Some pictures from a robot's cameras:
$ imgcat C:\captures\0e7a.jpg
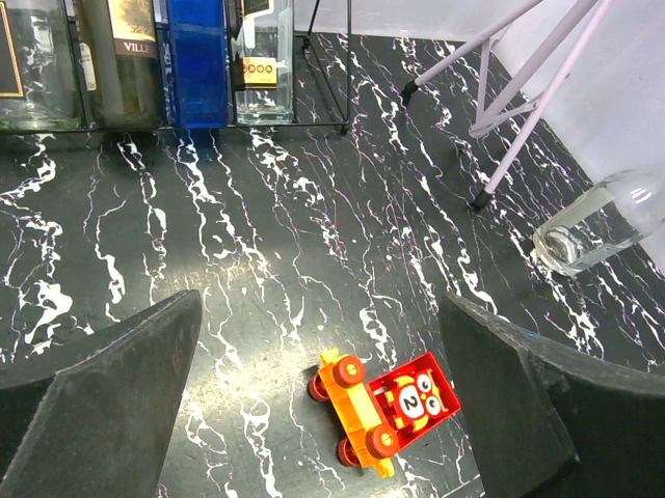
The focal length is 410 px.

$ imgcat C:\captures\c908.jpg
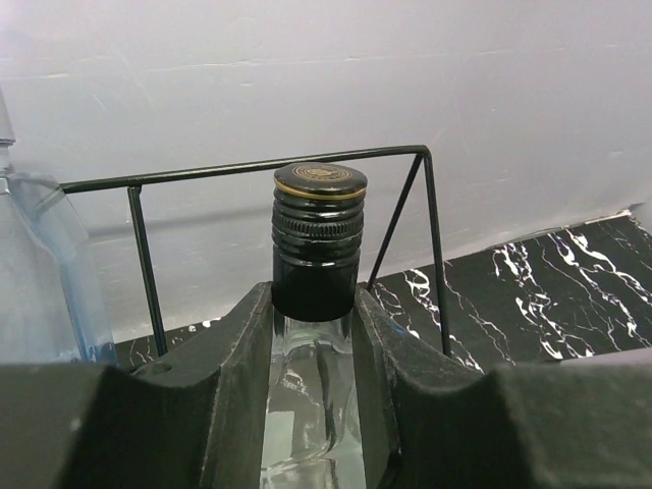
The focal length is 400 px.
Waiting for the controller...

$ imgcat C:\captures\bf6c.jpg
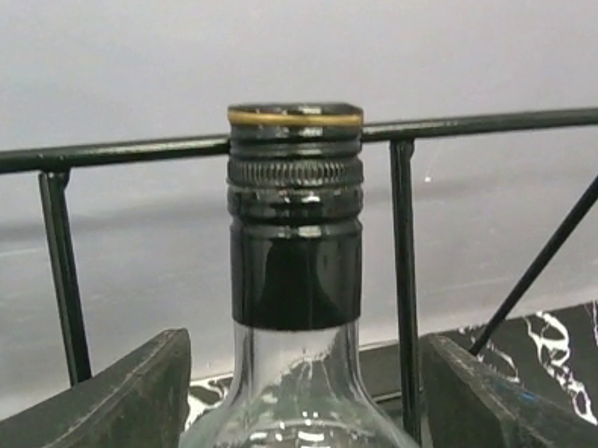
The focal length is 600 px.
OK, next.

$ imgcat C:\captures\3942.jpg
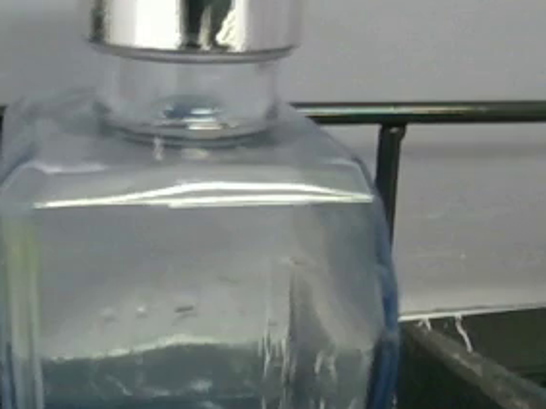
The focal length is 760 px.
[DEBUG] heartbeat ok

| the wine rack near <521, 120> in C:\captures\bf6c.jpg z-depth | 157 millimeters |
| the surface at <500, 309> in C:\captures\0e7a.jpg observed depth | 531 millimeters |
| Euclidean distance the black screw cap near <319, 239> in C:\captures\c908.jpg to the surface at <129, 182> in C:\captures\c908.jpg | 127 millimeters |
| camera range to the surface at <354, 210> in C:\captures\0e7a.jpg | 534 millimeters |
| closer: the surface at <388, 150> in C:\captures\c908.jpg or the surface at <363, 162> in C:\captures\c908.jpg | the surface at <388, 150> in C:\captures\c908.jpg |
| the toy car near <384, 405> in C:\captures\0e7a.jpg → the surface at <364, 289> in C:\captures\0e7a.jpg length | 136 millimeters |
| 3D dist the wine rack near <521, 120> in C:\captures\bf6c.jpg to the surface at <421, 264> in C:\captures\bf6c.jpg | 159 millimeters |
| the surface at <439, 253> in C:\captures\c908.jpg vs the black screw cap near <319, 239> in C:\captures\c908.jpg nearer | the black screw cap near <319, 239> in C:\captures\c908.jpg |
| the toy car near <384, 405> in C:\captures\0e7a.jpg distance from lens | 388 millimeters |
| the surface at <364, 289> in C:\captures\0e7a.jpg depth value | 478 millimeters |
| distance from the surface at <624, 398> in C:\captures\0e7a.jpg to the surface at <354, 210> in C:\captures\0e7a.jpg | 483 millimeters |
